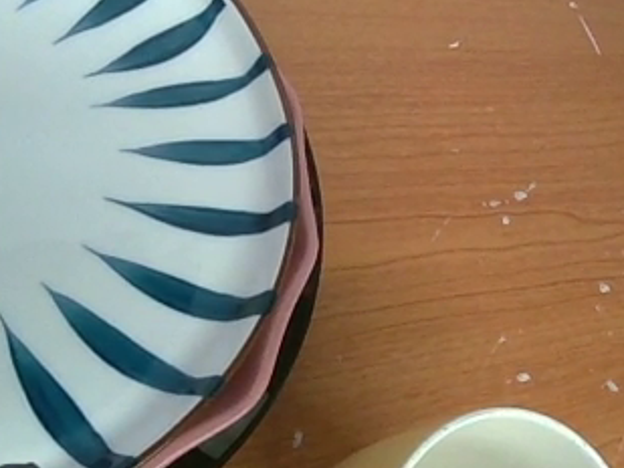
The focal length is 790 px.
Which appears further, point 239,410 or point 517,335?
point 517,335

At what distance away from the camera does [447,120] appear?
1.173 ft

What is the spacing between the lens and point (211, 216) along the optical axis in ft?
0.75

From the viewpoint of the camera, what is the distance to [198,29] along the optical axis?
0.822ft

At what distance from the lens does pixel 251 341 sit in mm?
211

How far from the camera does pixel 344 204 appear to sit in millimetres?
323

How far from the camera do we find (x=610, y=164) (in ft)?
1.27

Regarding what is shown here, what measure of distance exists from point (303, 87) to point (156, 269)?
0.14m

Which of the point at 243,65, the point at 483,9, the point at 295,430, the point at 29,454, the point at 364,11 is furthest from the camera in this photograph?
the point at 483,9

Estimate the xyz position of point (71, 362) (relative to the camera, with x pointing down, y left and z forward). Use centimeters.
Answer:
(3.1, 5.8, 20.3)

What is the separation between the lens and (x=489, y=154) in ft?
1.18

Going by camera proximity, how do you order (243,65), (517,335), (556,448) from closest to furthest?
(556,448)
(243,65)
(517,335)

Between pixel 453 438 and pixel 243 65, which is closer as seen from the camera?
pixel 453 438

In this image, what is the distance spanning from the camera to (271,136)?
0.791 ft

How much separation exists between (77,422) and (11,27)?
113 mm

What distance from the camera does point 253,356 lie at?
0.22 m

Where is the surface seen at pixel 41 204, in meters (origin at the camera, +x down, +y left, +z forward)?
(-0.008, 0.070, 0.217)

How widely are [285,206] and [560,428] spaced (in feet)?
0.32

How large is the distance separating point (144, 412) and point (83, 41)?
10.9 centimetres

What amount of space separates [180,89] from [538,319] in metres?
0.19

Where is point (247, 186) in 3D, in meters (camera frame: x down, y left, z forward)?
(-0.014, 0.018, 0.235)

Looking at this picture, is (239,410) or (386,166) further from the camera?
(386,166)
